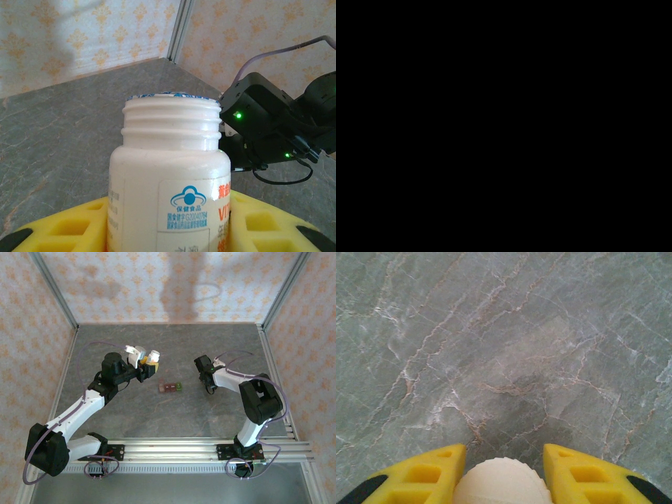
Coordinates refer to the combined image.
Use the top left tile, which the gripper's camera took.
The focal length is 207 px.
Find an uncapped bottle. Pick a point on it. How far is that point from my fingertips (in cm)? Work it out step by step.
Where the fingertips would meet: pixel (168, 202), depth ≈ 9.4 cm
Uncapped bottle: pixel (170, 174), depth ≈ 5.7 cm
Ahead = object depth - fingertip depth = 5.7 - 9.4 = -3.7 cm
Right of the fingertips ≈ 0.0 cm
Down from the fingertips ≈ -2.2 cm
Straight-line distance = √(ahead² + right² + down²) = √((-3.7)² + 0.0² + (-2.2)²) = 4.3 cm
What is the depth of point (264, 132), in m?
0.246
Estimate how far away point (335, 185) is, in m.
0.498
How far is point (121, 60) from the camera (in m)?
0.694
